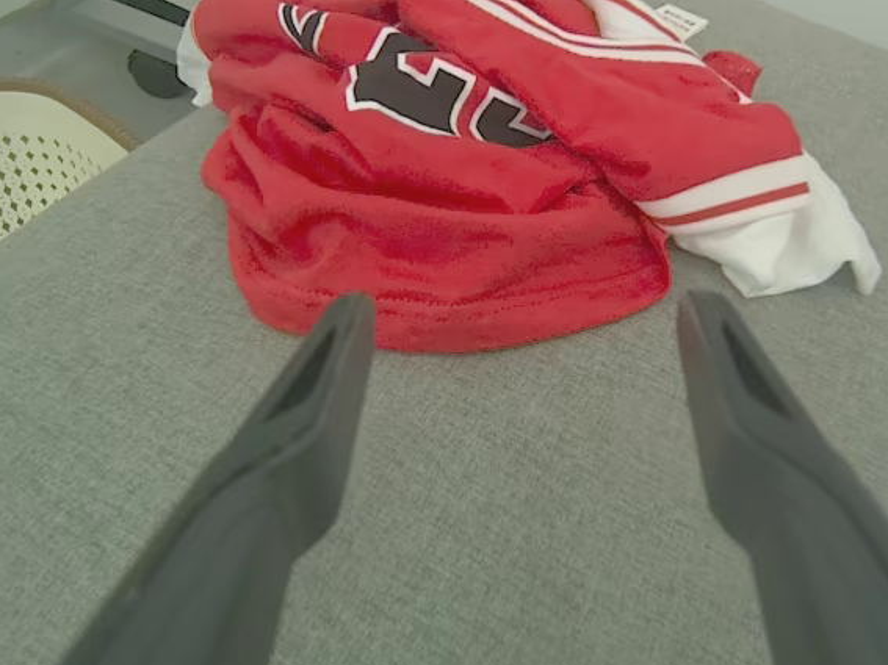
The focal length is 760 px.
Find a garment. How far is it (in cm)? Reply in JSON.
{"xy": [454, 219], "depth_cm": 21.7}
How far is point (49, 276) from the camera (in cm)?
25.1
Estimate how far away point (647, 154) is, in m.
0.243
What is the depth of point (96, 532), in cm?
19.7
